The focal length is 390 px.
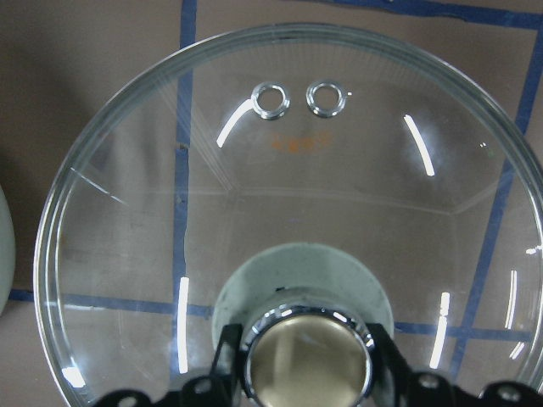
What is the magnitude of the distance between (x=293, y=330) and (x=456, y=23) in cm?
23.7

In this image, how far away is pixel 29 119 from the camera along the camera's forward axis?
27.6cm

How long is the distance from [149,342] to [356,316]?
0.694 feet

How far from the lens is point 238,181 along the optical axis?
11.21 inches

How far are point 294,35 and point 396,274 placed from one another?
20.0 centimetres

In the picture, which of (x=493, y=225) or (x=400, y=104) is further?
(x=493, y=225)

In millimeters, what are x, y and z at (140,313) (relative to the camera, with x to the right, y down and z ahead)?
(-100, 83, 298)

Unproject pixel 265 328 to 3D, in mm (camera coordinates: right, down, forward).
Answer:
(-3, 41, 129)

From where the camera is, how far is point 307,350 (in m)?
0.127

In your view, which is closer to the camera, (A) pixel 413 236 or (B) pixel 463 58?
(B) pixel 463 58

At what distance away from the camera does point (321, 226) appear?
293 mm

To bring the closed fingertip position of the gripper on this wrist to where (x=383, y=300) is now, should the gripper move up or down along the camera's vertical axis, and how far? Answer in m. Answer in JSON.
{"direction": "up", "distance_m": 0.020}

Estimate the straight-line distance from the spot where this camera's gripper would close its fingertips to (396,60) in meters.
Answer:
0.134

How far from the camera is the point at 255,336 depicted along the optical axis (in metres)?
0.130

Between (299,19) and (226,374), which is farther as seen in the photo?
(299,19)

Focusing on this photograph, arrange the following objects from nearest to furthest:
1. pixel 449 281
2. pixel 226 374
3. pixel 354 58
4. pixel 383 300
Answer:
pixel 226 374 < pixel 383 300 < pixel 354 58 < pixel 449 281

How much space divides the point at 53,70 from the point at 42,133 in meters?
0.045

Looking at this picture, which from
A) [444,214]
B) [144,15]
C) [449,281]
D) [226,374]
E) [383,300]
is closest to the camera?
[226,374]

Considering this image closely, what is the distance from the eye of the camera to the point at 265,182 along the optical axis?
0.286 metres

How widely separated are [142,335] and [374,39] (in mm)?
252

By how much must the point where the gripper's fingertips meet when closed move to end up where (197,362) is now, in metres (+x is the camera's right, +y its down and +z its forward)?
(-0.070, 0.064, 0.141)

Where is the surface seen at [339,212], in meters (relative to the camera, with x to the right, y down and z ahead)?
(0.049, 0.007, 0.291)

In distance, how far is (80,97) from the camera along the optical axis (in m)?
0.273

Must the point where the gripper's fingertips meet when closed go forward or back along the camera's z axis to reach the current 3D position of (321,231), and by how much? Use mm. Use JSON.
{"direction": "forward", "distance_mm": 134}

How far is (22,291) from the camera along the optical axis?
0.316m

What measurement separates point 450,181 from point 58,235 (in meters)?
0.248

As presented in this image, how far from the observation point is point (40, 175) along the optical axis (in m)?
0.288
